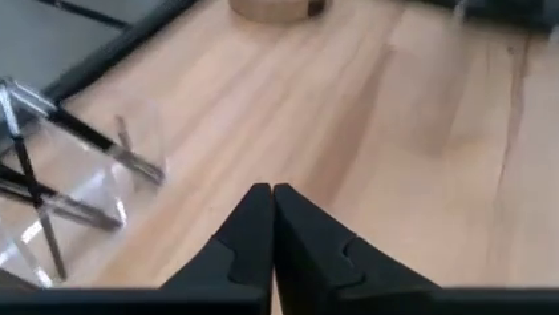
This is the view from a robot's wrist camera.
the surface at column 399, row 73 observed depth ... 46.7 centimeters
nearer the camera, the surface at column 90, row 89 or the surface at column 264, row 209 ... the surface at column 264, row 209
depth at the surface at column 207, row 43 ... 49.4 centimeters
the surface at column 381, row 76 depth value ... 46.2 centimeters
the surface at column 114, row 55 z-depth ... 45.5 centimeters
